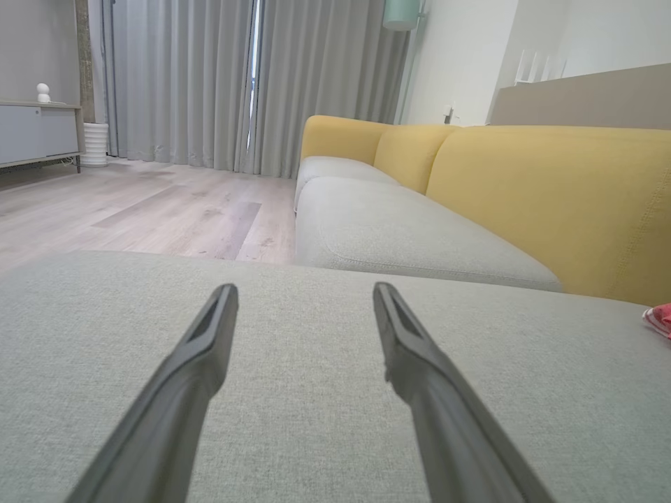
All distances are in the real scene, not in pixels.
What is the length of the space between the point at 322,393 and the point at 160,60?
3.95m

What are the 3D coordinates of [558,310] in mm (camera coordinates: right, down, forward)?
(299, 80, 479)

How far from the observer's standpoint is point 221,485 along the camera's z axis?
0.587ft

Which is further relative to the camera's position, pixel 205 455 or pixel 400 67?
pixel 400 67

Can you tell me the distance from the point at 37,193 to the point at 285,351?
92.26 inches

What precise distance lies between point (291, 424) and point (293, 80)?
3707mm

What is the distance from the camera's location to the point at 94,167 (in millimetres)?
2760

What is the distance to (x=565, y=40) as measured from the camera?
5.800 ft

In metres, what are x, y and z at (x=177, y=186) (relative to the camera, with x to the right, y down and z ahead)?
(-1.210, -0.495, 2.523)

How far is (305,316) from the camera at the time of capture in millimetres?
347

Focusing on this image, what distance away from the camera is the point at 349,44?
3.38 metres

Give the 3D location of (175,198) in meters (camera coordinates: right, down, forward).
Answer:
(-1.064, -0.353, 2.196)

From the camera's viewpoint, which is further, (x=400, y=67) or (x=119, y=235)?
(x=400, y=67)

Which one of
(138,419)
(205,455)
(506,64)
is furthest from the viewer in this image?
(506,64)

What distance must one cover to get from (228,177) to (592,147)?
9.441ft

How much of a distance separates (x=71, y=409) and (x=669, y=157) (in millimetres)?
981

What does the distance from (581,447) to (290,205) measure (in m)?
2.38

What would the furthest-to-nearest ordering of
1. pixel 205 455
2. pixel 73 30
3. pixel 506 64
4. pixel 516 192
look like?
pixel 73 30
pixel 506 64
pixel 516 192
pixel 205 455

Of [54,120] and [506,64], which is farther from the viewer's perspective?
[54,120]

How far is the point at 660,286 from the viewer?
0.71 meters

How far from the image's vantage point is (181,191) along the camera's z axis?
7.915 feet

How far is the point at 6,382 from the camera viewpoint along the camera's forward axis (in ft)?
0.69

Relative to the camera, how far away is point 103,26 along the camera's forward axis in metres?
3.01
